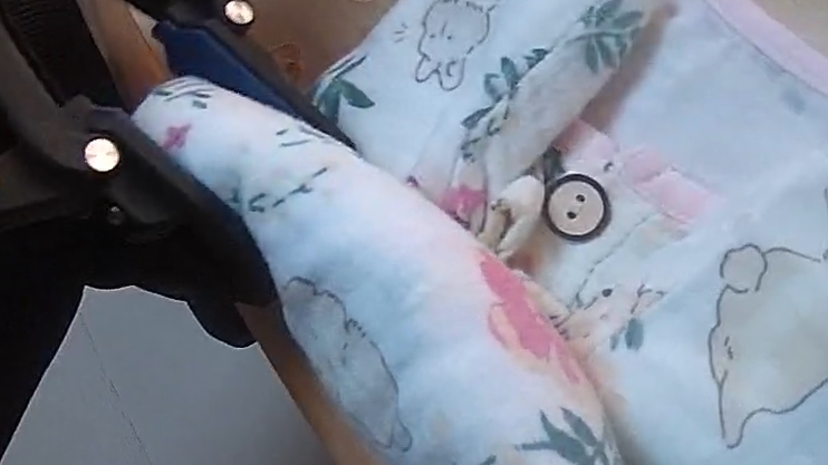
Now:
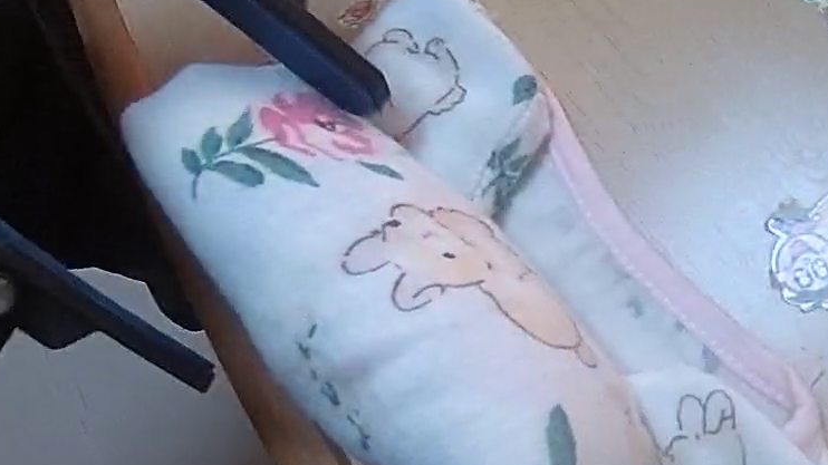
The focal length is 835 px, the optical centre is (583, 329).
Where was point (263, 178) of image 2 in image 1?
moved
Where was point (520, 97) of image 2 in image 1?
moved
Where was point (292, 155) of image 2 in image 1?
moved
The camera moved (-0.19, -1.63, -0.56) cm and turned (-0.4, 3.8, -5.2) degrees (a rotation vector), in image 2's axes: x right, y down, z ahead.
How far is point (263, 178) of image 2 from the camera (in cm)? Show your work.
In image 1: it moved, so can't triangulate
Depth ≈ 16.2 cm
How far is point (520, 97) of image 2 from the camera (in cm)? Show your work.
In image 1: it moved, so can't triangulate
Depth ≈ 19.1 cm
